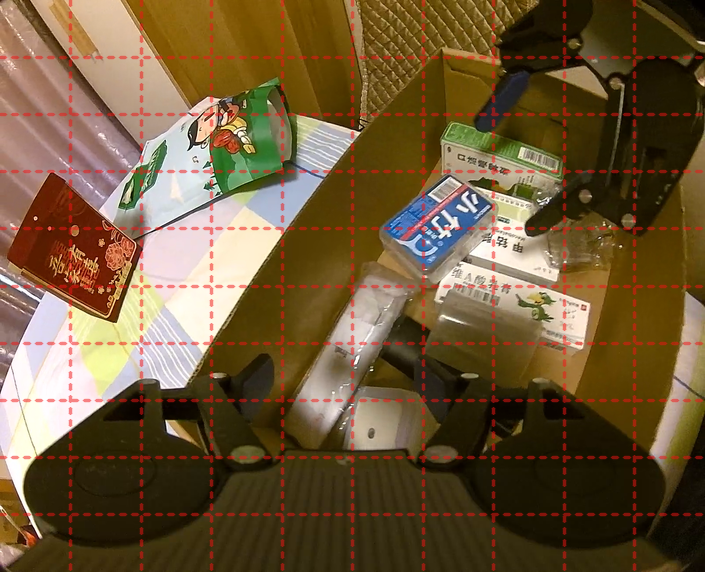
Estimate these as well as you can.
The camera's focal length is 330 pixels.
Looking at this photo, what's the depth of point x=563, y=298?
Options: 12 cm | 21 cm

21 cm

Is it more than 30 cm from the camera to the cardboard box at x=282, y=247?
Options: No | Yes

No

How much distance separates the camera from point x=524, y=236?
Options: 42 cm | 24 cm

24 cm

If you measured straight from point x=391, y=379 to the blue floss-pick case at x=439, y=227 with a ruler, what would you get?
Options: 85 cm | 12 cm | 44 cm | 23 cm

12 cm

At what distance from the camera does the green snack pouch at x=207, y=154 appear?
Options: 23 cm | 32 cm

32 cm

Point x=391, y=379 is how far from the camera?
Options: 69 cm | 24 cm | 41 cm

24 cm

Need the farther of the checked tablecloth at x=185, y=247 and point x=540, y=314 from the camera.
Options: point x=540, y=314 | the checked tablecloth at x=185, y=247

the checked tablecloth at x=185, y=247

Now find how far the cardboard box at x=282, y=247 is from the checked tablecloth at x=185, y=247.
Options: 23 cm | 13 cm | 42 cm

23 cm

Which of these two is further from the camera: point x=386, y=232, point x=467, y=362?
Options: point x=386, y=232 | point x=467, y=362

point x=386, y=232

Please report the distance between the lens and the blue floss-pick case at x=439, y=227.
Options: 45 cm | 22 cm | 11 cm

22 cm

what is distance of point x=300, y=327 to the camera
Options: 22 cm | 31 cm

22 cm

